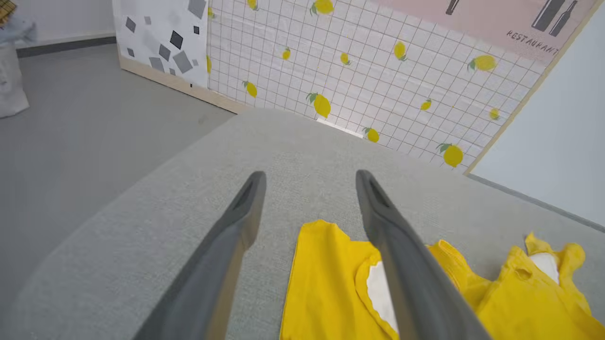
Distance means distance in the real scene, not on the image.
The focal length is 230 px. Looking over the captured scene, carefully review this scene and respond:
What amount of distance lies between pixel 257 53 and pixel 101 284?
3.076 ft

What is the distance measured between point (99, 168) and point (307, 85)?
791mm

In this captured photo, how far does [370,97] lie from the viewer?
36.06 inches

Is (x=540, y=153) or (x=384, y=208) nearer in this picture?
(x=384, y=208)

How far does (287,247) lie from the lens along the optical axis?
0.813ft

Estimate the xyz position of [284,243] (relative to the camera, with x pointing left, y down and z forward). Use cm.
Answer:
(1.9, 9.0, 25.0)

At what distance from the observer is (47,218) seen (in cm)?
55.6

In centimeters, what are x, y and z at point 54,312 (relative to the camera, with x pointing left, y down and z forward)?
(20.8, 12.8, 17.7)

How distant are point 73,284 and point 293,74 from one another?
35.85 inches

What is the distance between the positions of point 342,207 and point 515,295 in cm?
20.4

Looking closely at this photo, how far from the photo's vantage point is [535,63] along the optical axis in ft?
2.327

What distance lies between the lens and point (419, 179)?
16.19 inches

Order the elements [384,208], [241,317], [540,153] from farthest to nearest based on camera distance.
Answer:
[540,153] > [241,317] > [384,208]

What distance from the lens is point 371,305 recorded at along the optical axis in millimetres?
216

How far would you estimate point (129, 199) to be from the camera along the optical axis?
0.883 ft

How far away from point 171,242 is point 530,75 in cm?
108.5

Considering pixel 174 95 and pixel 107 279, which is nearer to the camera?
pixel 107 279

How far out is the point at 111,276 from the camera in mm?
200

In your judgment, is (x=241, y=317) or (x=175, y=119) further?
(x=175, y=119)

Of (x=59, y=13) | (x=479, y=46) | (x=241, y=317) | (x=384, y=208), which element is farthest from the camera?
(x=59, y=13)

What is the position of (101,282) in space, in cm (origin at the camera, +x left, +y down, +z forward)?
(17.9, 10.9, 19.6)

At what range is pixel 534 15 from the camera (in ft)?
2.145

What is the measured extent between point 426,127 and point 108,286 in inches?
39.79
